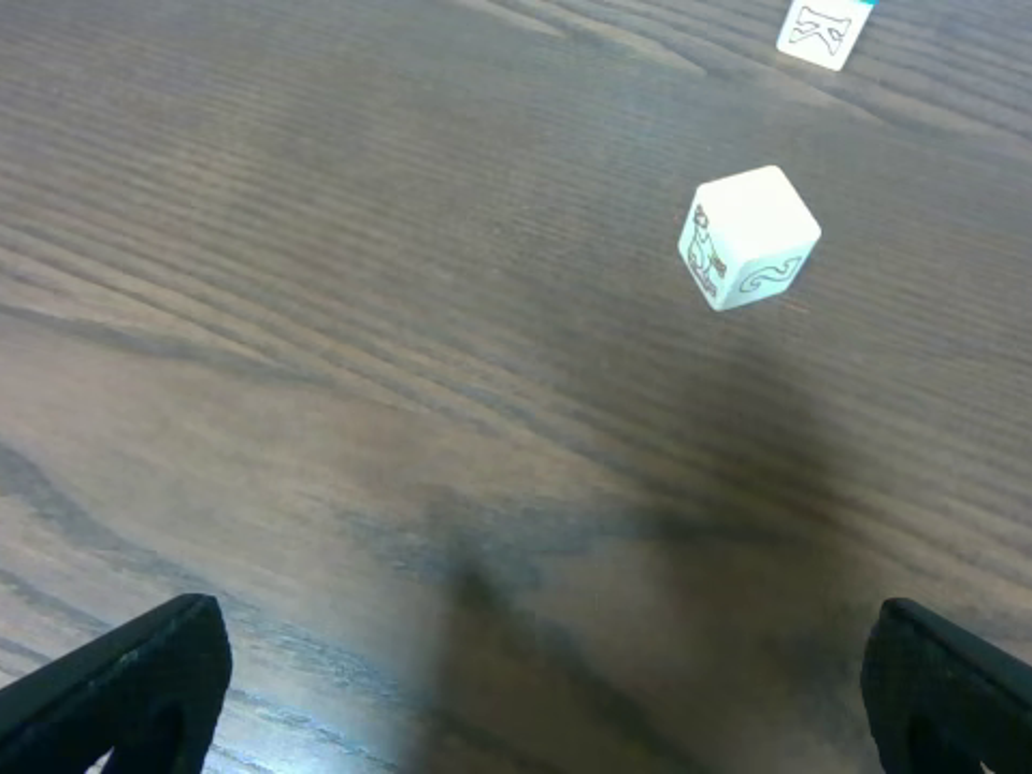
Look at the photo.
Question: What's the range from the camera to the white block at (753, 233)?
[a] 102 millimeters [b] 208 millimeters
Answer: [b] 208 millimeters

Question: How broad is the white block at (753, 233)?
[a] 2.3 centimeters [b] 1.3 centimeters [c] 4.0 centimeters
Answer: [c] 4.0 centimeters

